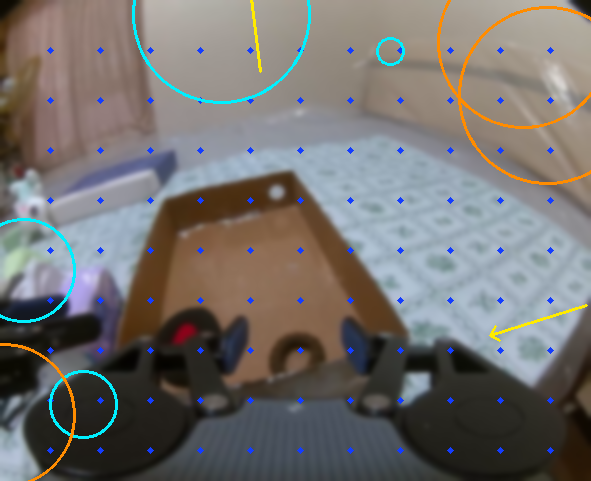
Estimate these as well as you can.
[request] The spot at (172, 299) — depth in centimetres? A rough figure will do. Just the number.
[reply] 31
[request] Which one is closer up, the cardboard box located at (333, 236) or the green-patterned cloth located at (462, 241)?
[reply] cardboard box
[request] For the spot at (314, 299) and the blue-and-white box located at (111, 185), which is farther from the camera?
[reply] blue-and-white box located at (111, 185)
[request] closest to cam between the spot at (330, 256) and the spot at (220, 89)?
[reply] spot at (330, 256)
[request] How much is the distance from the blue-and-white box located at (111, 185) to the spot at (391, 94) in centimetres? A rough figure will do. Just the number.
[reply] 143
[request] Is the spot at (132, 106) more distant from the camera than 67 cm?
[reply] Yes
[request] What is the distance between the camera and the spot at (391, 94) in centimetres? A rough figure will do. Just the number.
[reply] 128
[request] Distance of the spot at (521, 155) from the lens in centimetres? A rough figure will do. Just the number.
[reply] 70
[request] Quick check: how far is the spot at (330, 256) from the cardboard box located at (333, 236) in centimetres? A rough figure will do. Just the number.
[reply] 4
